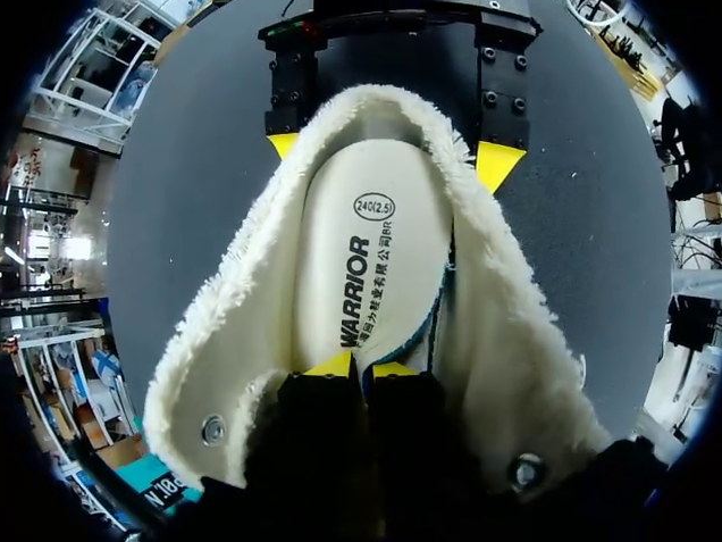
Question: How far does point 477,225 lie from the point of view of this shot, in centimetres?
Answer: 6 cm

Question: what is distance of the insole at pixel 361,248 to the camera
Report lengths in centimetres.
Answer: 10 cm

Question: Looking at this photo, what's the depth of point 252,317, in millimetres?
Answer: 69 mm

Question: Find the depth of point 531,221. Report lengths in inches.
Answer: 4 in

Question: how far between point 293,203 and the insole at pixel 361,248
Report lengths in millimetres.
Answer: 33 mm

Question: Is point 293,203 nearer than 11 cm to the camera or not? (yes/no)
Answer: yes

